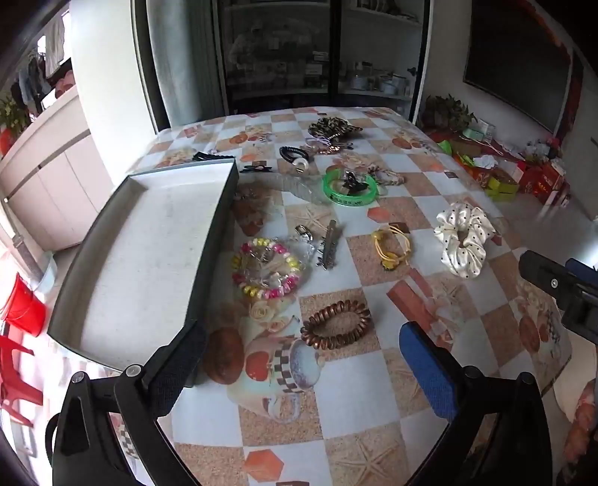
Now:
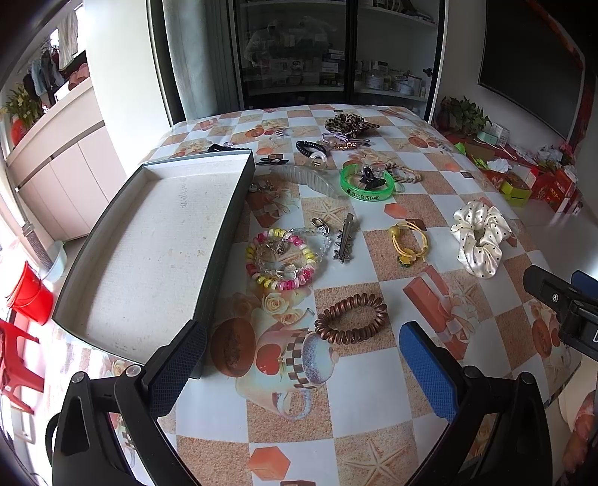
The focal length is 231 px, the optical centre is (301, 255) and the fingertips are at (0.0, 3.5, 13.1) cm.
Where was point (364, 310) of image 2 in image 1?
[348, 316]
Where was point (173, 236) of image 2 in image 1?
[161, 248]
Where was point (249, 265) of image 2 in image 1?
[235, 274]
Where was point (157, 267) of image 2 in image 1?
[146, 279]
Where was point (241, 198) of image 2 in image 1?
[226, 207]
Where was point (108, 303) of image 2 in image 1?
[101, 316]
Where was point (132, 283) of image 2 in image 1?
[123, 295]
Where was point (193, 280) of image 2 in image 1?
[182, 291]
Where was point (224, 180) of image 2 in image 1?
[208, 189]
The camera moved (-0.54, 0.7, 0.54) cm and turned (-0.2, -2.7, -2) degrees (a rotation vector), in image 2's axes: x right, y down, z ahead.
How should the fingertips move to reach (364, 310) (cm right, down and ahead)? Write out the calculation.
Same point in image 1: (348, 316)
Lens distortion: small
With the camera's turn undone = (348, 316) rotated by (0.2, 2.7, 2) degrees = (357, 318)
Disparity in y = 318 - 310 = 8 px, too small to triangulate
Estimated depth: about 19.5 cm
Right of the camera: about 5.6 cm
Down from the camera: about 4.9 cm
Offset = (right, down, depth) - fingertips = (5.6, 4.9, 19.5) - (0.0, 3.5, 13.1) = (5.6, 1.4, 6.4) cm
Would the fingertips close on that exact spot? no
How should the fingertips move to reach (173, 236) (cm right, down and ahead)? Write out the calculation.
Same point in image 1: (161, 248)
Lens distortion: too large to triangulate
Estimated depth: about 24.5 cm
Right of the camera: about -15.2 cm
Down from the camera: about -2.2 cm
Offset = (right, down, depth) - fingertips = (-15.2, -2.2, 24.5) - (0.0, 3.5, 13.1) = (-15.2, -5.7, 11.4) cm
Would the fingertips close on that exact spot? no
